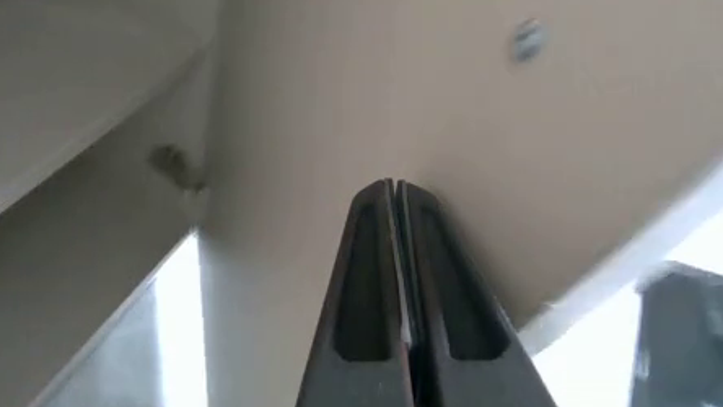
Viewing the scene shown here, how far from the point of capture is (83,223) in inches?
24.78

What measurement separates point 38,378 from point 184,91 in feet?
1.063

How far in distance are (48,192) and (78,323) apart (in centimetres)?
17.7

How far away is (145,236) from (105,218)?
0.173 feet

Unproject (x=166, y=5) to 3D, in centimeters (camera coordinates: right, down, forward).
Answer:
(-17.1, -17.4, 47.2)

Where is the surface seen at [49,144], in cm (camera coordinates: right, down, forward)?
(-22.1, -4.2, 37.5)

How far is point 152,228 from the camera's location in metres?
0.656

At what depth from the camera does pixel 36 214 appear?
2.026 feet

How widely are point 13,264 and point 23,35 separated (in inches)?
10.66

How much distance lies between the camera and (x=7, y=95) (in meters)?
0.390

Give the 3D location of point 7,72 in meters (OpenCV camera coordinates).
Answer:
(-0.269, -0.100, 0.402)

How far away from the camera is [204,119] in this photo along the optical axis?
1.809 ft

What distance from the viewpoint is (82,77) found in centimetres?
42.3

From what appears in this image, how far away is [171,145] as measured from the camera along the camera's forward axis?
1.948ft

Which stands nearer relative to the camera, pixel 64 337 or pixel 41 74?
pixel 41 74

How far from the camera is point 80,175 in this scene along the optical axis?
668 millimetres

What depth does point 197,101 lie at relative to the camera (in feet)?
1.758

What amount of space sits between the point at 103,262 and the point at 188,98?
0.745ft

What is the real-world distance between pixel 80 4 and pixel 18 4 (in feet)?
0.157
